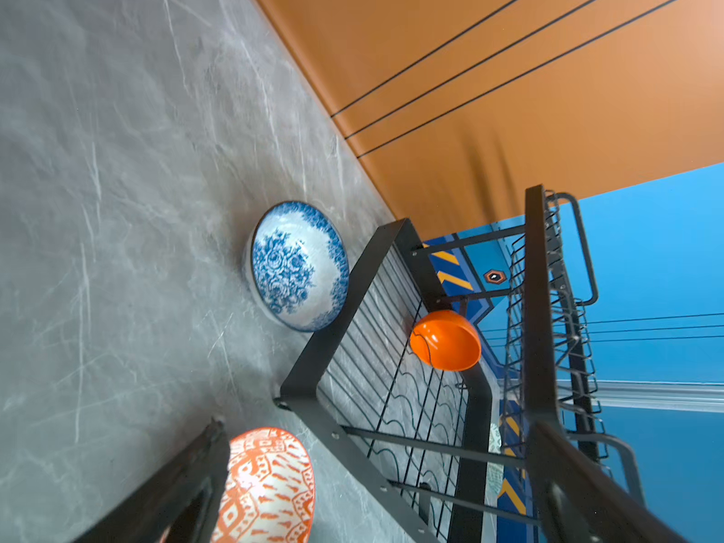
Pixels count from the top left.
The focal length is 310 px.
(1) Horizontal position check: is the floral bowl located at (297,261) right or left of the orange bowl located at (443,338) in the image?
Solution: Left
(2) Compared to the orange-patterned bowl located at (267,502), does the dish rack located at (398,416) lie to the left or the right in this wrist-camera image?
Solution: Right
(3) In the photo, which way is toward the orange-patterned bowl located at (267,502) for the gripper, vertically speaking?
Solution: Down
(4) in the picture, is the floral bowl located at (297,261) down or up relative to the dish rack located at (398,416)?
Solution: Up
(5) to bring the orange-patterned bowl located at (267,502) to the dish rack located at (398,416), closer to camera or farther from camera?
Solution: Farther
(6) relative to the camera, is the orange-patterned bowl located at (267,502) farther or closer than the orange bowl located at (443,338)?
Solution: Closer
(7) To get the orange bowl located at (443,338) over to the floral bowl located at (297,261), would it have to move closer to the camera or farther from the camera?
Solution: Closer
